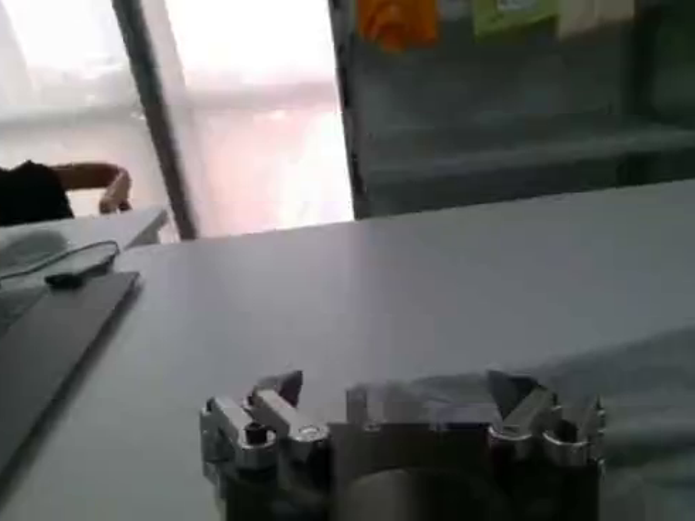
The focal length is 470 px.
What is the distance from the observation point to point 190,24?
1.60 m

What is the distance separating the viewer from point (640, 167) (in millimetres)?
1515

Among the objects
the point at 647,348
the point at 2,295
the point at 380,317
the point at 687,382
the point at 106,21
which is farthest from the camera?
the point at 106,21

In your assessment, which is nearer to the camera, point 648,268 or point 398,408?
point 398,408

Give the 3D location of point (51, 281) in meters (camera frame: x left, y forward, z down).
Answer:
(0.352, 0.568, 0.025)

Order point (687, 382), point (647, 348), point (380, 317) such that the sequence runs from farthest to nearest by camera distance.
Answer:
point (380, 317), point (647, 348), point (687, 382)

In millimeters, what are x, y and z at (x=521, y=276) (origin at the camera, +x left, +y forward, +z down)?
(-178, 469, 17)

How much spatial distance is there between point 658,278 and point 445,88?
1.18 metres

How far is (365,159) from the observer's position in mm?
1303

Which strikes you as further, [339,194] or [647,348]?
[339,194]

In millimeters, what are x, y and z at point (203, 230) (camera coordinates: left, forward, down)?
(577, 1900, -122)

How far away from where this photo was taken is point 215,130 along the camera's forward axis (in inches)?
68.58

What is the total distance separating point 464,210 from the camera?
669 mm

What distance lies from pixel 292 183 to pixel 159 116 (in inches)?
20.76

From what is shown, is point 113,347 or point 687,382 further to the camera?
point 113,347

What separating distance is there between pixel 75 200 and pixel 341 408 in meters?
1.79

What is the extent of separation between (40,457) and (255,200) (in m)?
1.57

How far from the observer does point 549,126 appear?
4.568ft

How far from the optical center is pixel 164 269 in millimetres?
608

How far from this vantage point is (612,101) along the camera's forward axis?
4.894 feet

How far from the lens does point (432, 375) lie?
1.141ft

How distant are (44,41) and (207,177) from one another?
688 mm

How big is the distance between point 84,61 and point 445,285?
1.74 meters
